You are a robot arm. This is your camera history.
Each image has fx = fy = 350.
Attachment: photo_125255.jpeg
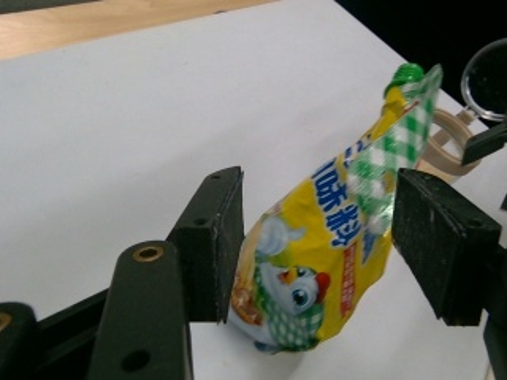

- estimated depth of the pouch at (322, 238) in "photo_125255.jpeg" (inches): 8
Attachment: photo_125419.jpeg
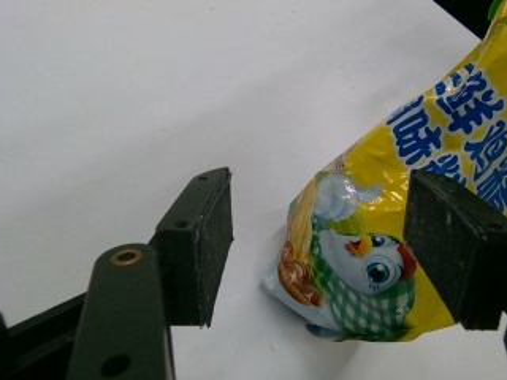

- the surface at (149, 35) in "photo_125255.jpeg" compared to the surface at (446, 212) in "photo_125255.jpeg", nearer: surface at (446, 212) in "photo_125255.jpeg"
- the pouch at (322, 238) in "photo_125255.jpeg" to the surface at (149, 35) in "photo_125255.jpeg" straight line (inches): 13
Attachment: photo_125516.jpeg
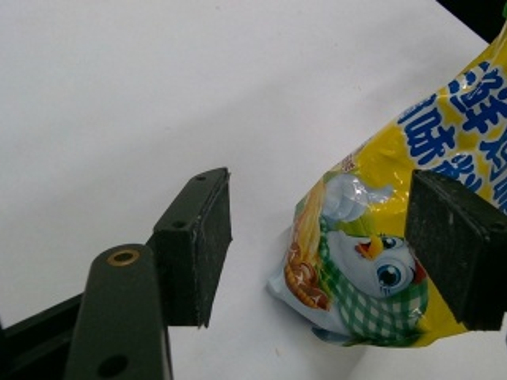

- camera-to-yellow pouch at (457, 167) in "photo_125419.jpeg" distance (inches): 5
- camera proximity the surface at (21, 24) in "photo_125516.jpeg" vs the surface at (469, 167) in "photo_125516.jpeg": surface at (469, 167) in "photo_125516.jpeg"
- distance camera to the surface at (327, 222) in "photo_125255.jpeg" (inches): 8
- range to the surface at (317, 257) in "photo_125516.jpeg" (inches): 7
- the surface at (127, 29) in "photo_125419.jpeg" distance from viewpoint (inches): 12
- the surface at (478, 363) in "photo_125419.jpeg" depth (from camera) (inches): 9
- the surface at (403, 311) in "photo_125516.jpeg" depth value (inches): 5
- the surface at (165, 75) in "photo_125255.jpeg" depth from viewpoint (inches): 15
